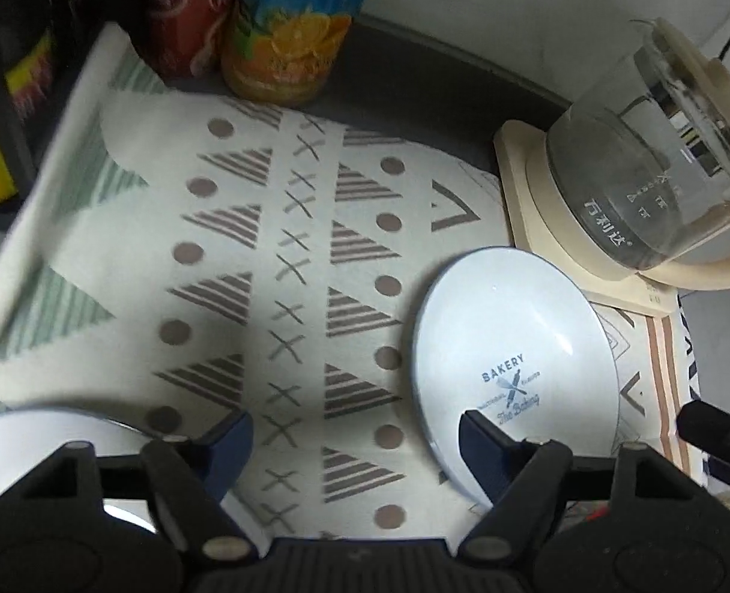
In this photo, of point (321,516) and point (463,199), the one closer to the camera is point (321,516).
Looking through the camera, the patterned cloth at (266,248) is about 10.2 inches away.
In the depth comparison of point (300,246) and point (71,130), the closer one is point (71,130).
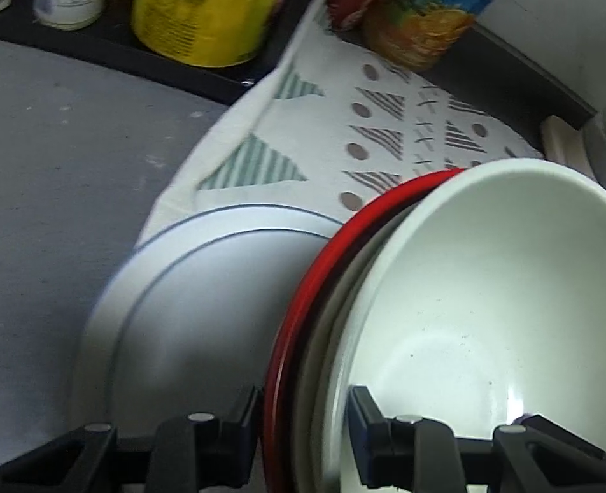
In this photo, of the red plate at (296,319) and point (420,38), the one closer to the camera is the red plate at (296,319).
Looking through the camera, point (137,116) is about 11.7 inches away.
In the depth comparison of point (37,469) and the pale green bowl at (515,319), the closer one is point (37,469).
